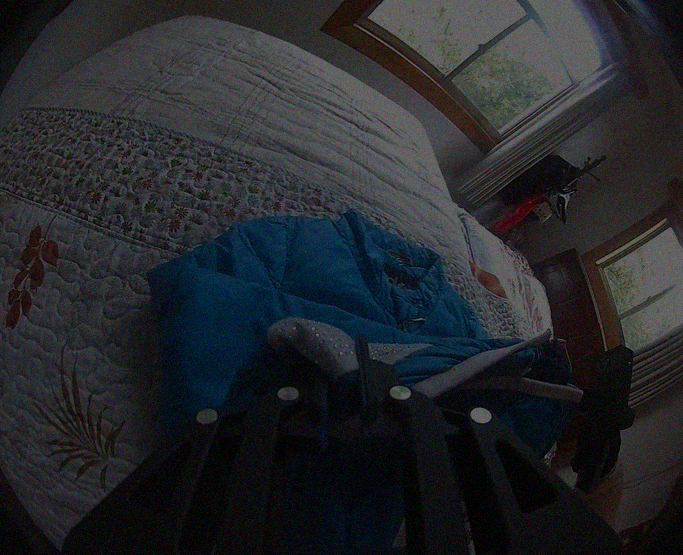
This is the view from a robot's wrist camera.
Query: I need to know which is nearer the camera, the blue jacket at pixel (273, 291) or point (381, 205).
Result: The blue jacket at pixel (273, 291) is the nearer one.
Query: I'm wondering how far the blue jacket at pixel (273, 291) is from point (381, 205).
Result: About 278 mm.
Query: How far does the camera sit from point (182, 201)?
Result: Depth: 223 mm.
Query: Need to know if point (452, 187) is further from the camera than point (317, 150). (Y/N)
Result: Y
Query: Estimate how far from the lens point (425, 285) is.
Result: 362 mm or so.
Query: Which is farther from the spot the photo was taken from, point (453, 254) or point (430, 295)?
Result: Point (453, 254) is further away.
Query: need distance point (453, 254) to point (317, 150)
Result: ~325 mm
